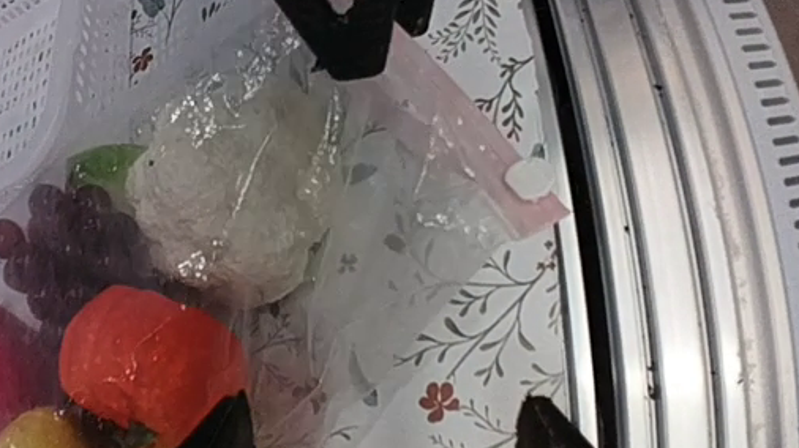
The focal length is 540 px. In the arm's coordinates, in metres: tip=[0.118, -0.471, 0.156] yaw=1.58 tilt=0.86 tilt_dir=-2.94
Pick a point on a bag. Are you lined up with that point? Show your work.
Bag: pixel (258, 231)
Where the gripper would land if it went straight down: (459, 384)
Offset right in the image ≈ -0.074 m
Offset up in the image ≈ 0.065 m
Image right, in the arm's axes = (cos(yaw), sin(yaw)) = (cos(1.58), sin(1.58)) = (-0.009, 1.000)
Image up, in the arm's axes = (-sin(yaw), cos(yaw)) = (-1.000, -0.009)
Move = offset right × image right + offset up × image up = -0.074 × (-0.009, 1.000) + 0.065 × (-1.000, -0.009) = (-0.064, -0.075) m
Goal = tip + move = (0.118, -0.471) + (-0.064, -0.075) = (0.054, -0.546) m
Distance to move = √((-0.064)² + (-0.075)²) = 0.099 m
Lined up (within 0.02 m)? 0.099 ≥ 0.02, so no
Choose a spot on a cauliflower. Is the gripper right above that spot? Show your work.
Cauliflower: pixel (234, 180)
Where the gripper would land if it went straight down: (459, 384)
Offset right in the image ≈ -0.082 m
Offset up in the image ≈ 0.084 m
Image right, in the arm's axes = (cos(yaw), sin(yaw)) = (cos(1.58), sin(1.58)) = (-0.009, 1.000)
Image up, in the arm's axes = (-sin(yaw), cos(yaw)) = (-1.000, -0.009)
Move = offset right × image right + offset up × image up = -0.082 × (-0.009, 1.000) + 0.084 × (-1.000, -0.009) = (-0.083, -0.083) m
Goal = tip + move = (0.118, -0.471) + (-0.083, -0.083) = (0.035, -0.554) m
Distance to move = √((-0.083)² + (-0.083)²) = 0.117 m
Lined up (within 0.02 m)? 0.117 ≥ 0.02, so no
